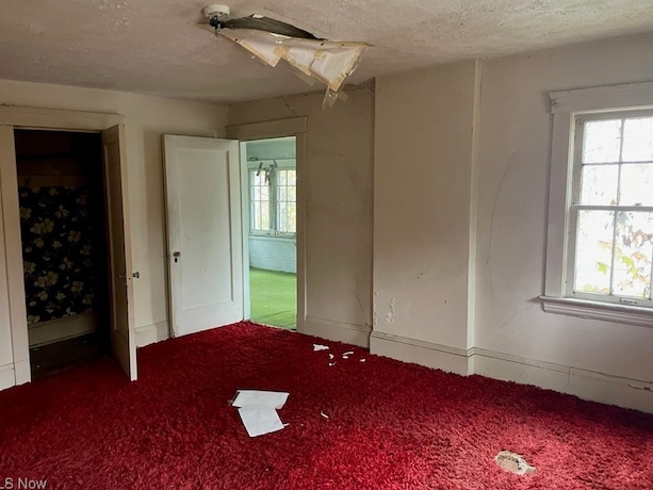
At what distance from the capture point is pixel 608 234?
312cm

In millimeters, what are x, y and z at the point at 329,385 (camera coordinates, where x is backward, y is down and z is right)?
(-3537, 1061, 23)

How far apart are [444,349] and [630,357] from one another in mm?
1240

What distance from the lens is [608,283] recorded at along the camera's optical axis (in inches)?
124

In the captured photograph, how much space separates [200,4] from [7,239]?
2559mm

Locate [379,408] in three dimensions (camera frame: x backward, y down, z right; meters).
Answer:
(-3.16, 1.11, 0.36)

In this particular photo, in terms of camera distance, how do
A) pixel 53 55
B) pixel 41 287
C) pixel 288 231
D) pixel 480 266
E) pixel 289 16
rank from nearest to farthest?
pixel 289 16 → pixel 53 55 → pixel 480 266 → pixel 41 287 → pixel 288 231

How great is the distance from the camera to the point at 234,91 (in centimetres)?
433

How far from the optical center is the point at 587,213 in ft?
10.4

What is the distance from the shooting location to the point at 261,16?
2376 millimetres

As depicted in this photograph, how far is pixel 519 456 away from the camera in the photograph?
8.56ft

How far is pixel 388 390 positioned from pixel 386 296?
872 millimetres

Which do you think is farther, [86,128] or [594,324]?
[86,128]

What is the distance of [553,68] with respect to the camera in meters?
3.15

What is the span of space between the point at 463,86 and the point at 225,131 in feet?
9.03

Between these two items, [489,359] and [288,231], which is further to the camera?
[288,231]

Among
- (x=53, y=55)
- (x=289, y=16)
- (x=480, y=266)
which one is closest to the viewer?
(x=289, y=16)

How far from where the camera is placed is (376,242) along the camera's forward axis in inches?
159

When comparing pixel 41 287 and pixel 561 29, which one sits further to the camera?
pixel 41 287

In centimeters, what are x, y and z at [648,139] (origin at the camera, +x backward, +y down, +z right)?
(-295, -67, 202)

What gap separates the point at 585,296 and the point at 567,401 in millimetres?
720

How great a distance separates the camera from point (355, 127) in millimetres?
4213

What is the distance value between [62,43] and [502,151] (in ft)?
9.77
